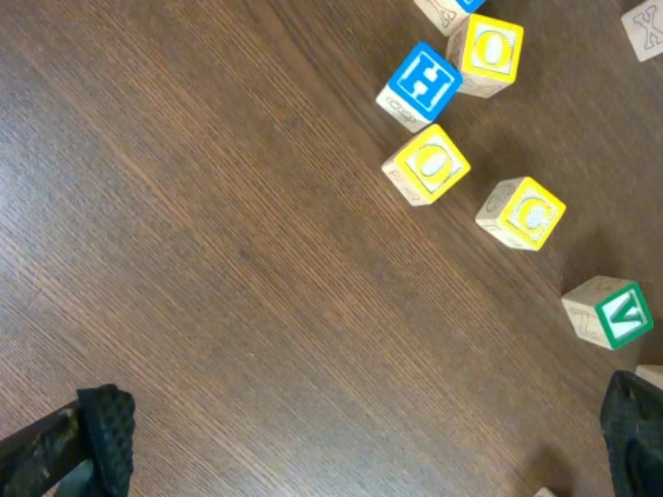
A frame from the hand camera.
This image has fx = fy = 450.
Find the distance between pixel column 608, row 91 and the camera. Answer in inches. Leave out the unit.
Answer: 11
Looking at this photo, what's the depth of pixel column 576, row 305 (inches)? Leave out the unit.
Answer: 10
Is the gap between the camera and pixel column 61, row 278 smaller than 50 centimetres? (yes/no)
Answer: Yes.
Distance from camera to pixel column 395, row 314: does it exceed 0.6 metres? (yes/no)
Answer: No.
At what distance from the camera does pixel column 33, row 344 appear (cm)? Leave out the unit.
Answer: 24
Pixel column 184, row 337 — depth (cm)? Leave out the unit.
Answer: 25
